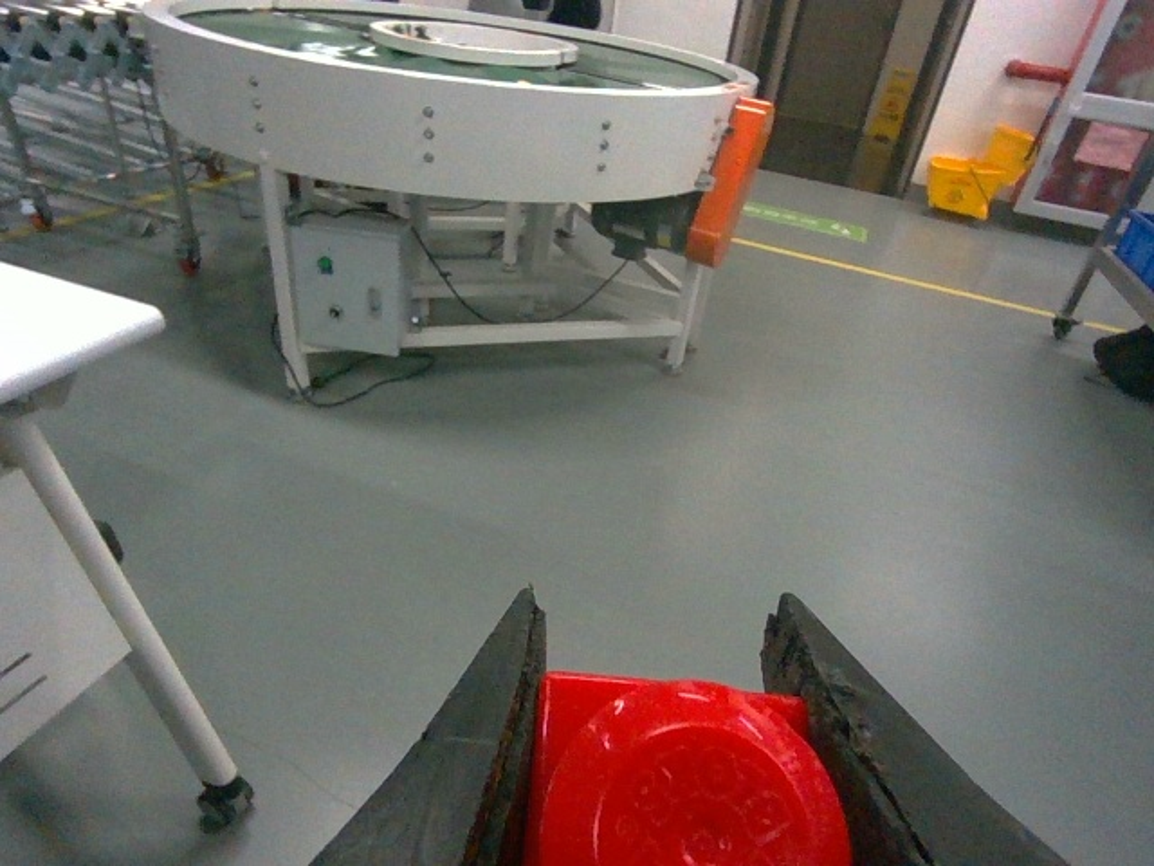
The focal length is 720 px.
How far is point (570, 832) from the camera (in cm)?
6.5
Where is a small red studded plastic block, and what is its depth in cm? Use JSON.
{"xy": [655, 774], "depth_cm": 6.7}
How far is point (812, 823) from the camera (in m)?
0.073
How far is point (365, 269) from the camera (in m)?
1.729
